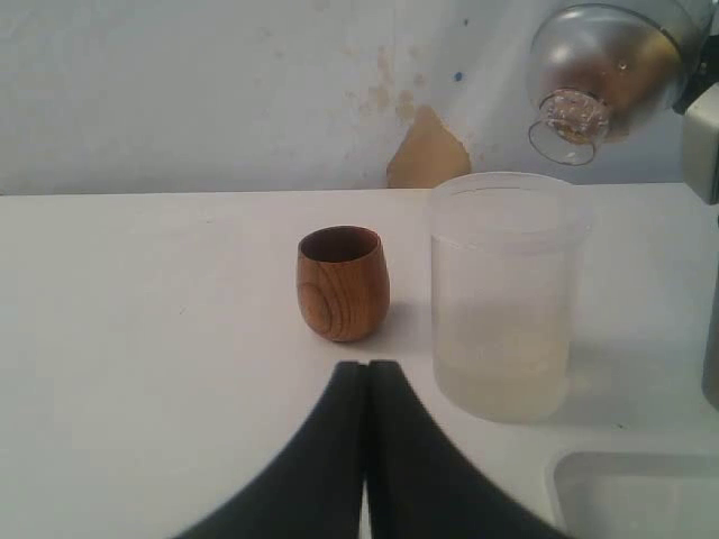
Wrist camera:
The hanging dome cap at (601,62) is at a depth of two hundred sixty-one millimetres.
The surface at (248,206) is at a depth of six hundred ninety-five millimetres.
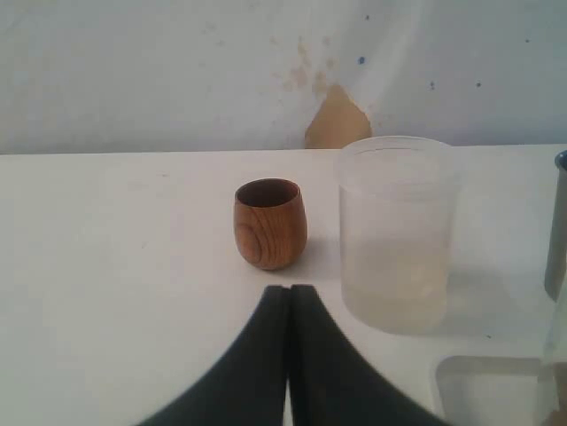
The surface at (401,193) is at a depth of three hundred seven millimetres.
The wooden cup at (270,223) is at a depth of four hundred four millimetres.
